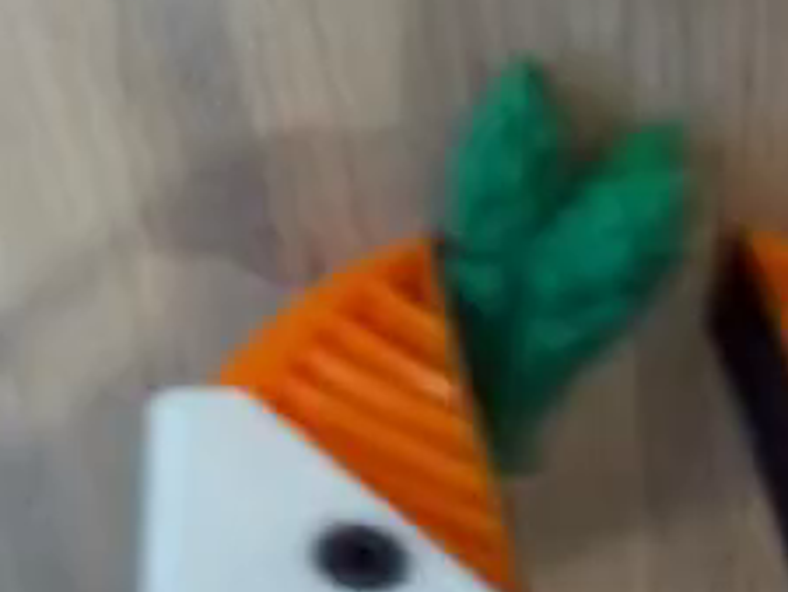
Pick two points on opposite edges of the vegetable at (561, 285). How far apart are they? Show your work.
True size ≈ 3.1 cm
Opposite edges: (444, 234), (639, 320)
Apparent size = √((639 - 444)² + (320 - 234)²) = 213 px
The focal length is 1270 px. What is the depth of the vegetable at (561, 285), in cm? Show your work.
Distance from the camera = focal length · true size / apparent size = 1270 · 3.1 / 213 = 18.5 cm
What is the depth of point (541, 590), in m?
0.232
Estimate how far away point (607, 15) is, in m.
0.174
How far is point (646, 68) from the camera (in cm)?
17.9
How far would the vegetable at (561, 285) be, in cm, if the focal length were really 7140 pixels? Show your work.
Distance from the camera = focal length · true size / apparent size = 7140 · 3.1 / 213 = 103.9 cm
